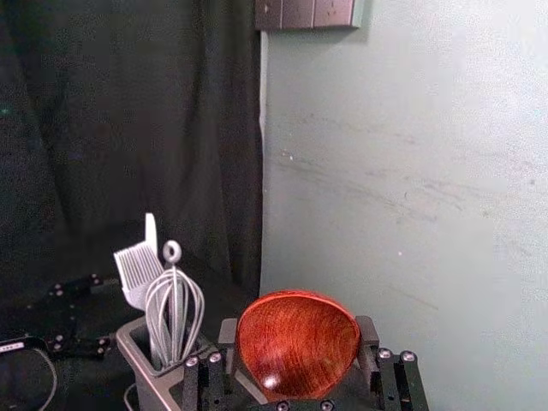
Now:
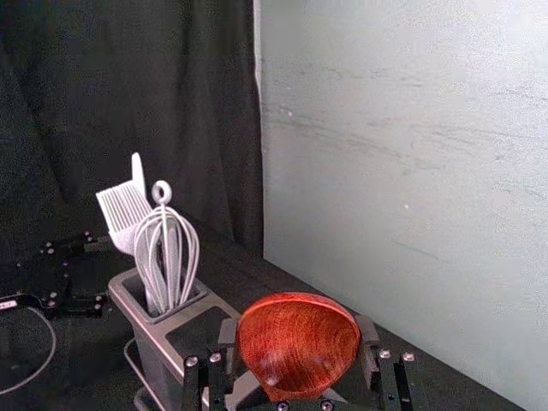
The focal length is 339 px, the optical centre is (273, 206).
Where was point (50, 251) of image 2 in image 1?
[59, 293]
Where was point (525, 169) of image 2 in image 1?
[511, 226]
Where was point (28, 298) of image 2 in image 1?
[35, 340]
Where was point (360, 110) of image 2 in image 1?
[358, 160]
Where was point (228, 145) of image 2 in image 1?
[230, 184]
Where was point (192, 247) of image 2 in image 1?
[197, 305]
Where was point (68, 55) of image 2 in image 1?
[87, 99]
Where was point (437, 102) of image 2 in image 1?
[429, 158]
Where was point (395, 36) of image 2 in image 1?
[390, 96]
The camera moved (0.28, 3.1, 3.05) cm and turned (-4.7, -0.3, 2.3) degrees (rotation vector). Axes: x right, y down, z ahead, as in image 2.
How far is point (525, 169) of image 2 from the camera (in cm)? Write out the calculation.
Match in image 1: (511, 226)
Lens distortion: small
With the camera's turn undone = (511, 226) rotated by (4.7, 0.3, -2.3) degrees = (514, 189)
Disparity in y = 189 - 169 = 20 px
Pixels from centre = 189 - 206 = -17 px
Depth = (focal length * move down - pixels from centre * move ahead) / disparity = (339 * 3.1 - (-17) * 3.05) / 20 = (1050.9 - (-51.85)) / 20 = 1102.75 / 20 = 55.1 cm
